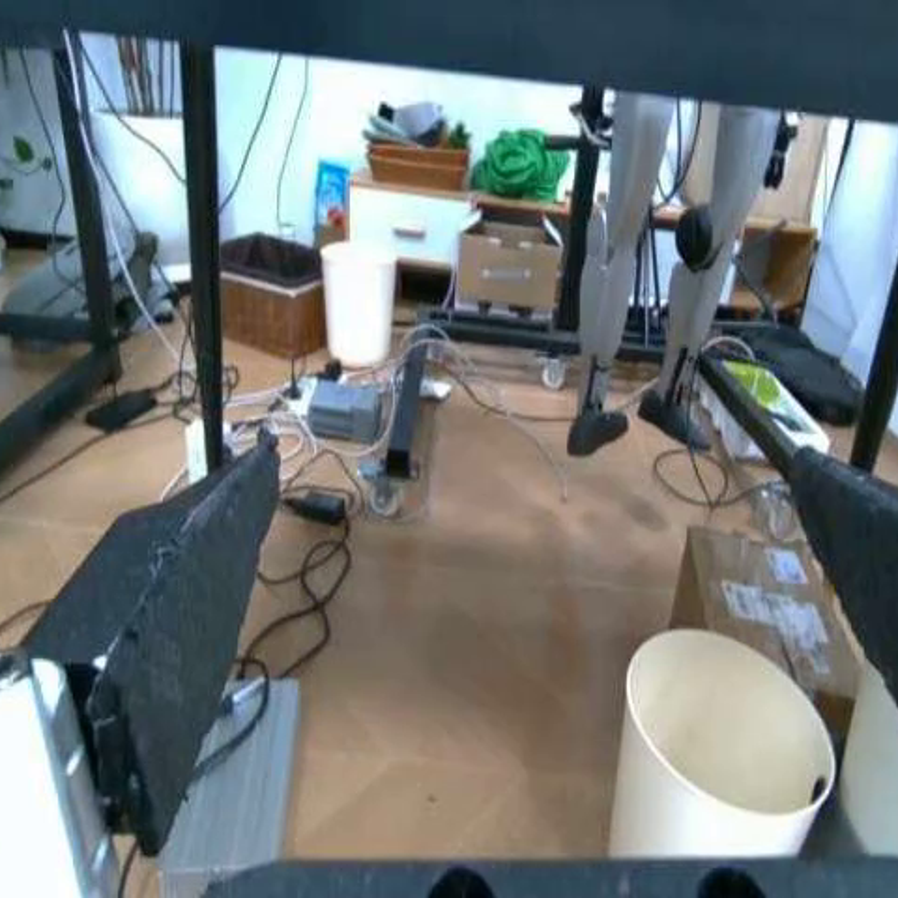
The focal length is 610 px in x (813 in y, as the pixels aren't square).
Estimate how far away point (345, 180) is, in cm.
237.9
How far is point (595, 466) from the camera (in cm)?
166.1
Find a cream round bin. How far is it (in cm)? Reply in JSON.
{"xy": [721, 767], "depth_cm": 79.1}
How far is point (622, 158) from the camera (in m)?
1.107
